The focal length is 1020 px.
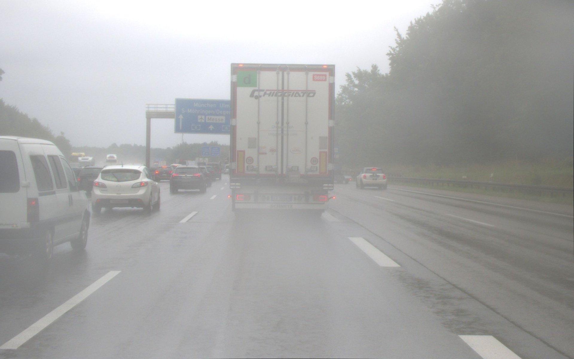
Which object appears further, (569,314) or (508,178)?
(508,178)

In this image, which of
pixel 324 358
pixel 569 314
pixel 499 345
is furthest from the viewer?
pixel 324 358

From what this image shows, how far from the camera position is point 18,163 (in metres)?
14.0

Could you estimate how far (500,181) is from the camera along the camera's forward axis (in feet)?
207

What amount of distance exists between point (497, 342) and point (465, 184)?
66.9 meters

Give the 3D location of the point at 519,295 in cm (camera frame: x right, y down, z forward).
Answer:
(281, 143, 1228)

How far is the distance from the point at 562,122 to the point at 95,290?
232ft

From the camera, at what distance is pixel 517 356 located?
818 cm

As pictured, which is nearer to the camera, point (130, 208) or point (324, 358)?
point (324, 358)

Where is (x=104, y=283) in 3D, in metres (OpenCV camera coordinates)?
(-2.26, 1.34, 12.78)

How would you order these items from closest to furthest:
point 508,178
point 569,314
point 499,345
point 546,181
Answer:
point 499,345, point 569,314, point 546,181, point 508,178

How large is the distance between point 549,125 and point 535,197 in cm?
2565

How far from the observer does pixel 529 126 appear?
3063 inches

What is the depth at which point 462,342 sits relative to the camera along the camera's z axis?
867 centimetres

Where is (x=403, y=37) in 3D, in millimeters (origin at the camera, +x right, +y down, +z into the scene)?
(2905, -3363, 25087)

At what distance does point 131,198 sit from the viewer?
2978cm

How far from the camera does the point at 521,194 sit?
5626 cm

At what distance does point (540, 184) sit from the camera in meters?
54.8

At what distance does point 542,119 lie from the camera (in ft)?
260

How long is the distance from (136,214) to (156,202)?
71cm

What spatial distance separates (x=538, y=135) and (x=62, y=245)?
223 ft

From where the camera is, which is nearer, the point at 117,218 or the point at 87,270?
the point at 87,270

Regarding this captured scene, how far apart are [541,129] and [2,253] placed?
2732 inches
